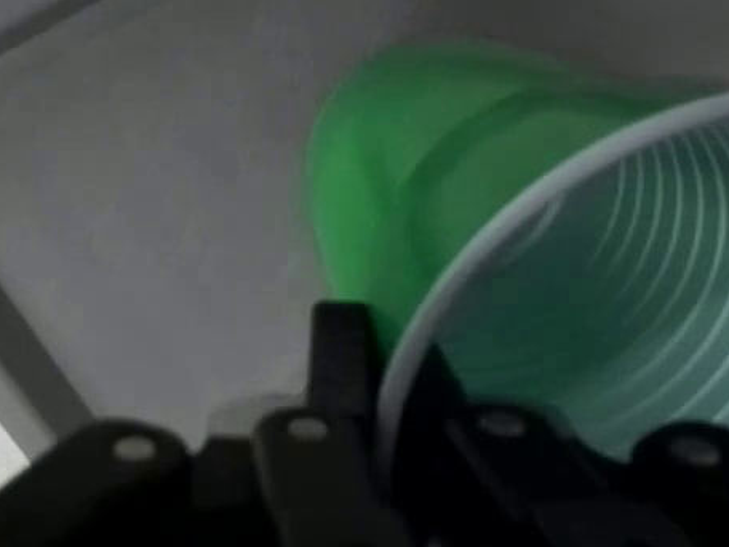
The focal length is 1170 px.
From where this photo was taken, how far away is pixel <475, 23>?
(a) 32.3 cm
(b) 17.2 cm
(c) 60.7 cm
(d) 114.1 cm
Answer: (a)
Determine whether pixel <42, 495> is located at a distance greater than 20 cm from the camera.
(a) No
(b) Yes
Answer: (a)
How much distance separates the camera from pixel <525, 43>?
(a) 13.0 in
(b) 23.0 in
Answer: (a)
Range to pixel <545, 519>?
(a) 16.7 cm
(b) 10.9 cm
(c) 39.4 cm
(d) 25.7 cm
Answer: (b)
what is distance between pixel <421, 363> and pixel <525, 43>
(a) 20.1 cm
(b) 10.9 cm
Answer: (a)
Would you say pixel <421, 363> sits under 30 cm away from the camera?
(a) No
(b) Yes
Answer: (b)
